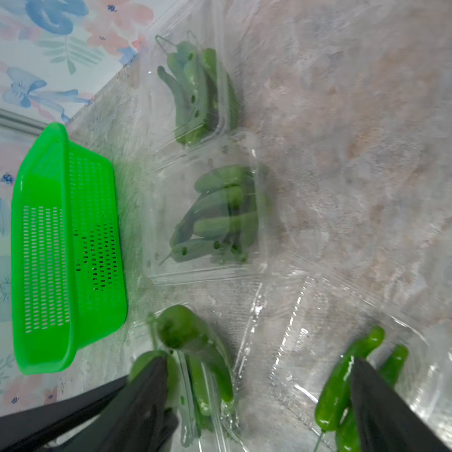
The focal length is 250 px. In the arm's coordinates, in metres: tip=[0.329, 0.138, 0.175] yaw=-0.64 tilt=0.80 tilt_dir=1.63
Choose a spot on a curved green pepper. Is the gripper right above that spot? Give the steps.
Curved green pepper: at (335, 396)
Spot straight below the gripper: (364, 305)
Error right in the image ≈ -0.022 m
Error up in the image ≈ -0.070 m
Image right, in the arm's axes = (cos(yaw), sin(yaw)) = (cos(-0.64), sin(-0.64)) = (0.802, -0.597)
Image up, in the arm's axes = (-sin(yaw), cos(yaw)) = (0.597, 0.802)
Move = error right × image right + error up × image up = -0.022 × (0.802, -0.597) + (-0.070) × (0.597, 0.802) = (-0.059, -0.043) m
Target = tip + move = (0.329, 0.138) + (-0.059, -0.043) = (0.270, 0.095) m
Distance to move = √((-0.059)² + (-0.043)²) = 0.073 m
Lined up (within 0.02 m)? 0.073 ≥ 0.02, so no
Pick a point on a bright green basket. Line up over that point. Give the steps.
Bright green basket: at (69, 287)
Spot straight below the gripper: (364, 305)
Error right in the image ≈ -0.363 m
Error up in the image ≈ 0.002 m
Image right, in the arm's axes = (cos(yaw), sin(yaw)) = (cos(-0.64), sin(-0.64)) = (0.802, -0.597)
Image up, in the arm's axes = (-sin(yaw), cos(yaw)) = (0.597, 0.802)
Move = error right × image right + error up × image up = -0.363 × (0.802, -0.597) + 0.002 × (0.597, 0.802) = (-0.290, 0.218) m
Target = tip + move = (0.329, 0.138) + (-0.290, 0.218) = (0.039, 0.356) m
Distance to move = √((-0.290)² + 0.218²) = 0.363 m
Already lined up (within 0.02 m)? 0.363 ≥ 0.02, so no
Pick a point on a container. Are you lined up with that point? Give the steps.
Container: at (189, 104)
Spot straight below the gripper: (364, 305)
Error right in the image ≈ -0.169 m
Error up in the image ≈ 0.204 m
Image right, in the arm's axes = (cos(yaw), sin(yaw)) = (cos(-0.64), sin(-0.64)) = (0.802, -0.597)
Image up, in the arm's axes = (-sin(yaw), cos(yaw)) = (0.597, 0.802)
Move = error right × image right + error up × image up = -0.169 × (0.802, -0.597) + 0.204 × (0.597, 0.802) = (-0.014, 0.265) m
Target = tip + move = (0.329, 0.138) + (-0.014, 0.265) = (0.315, 0.403) m
Distance to move = √((-0.014)² + 0.265²) = 0.265 m
Lined up (within 0.02 m)? 0.265 ≥ 0.02, so no
